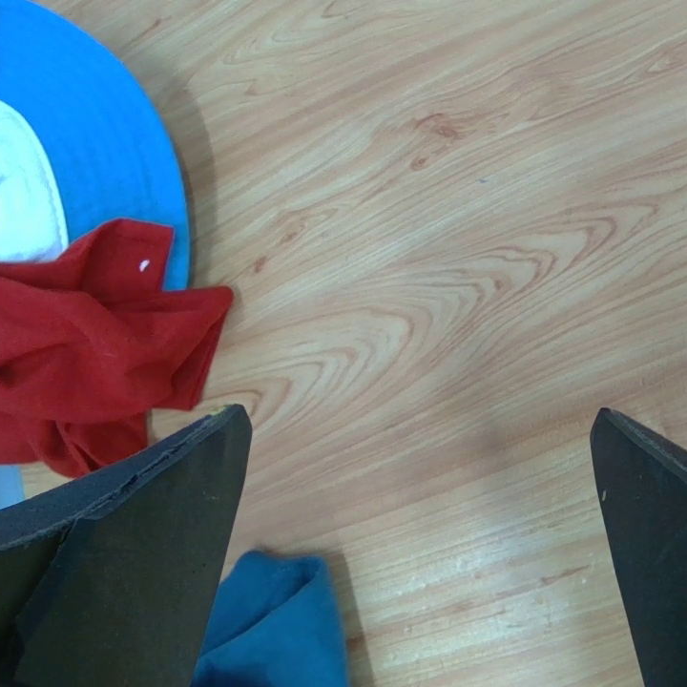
The distance between the lens and the cloth near (9, 364) is 27 cm.
Relative to the end effector, the cloth near (9, 364) falls on the left.
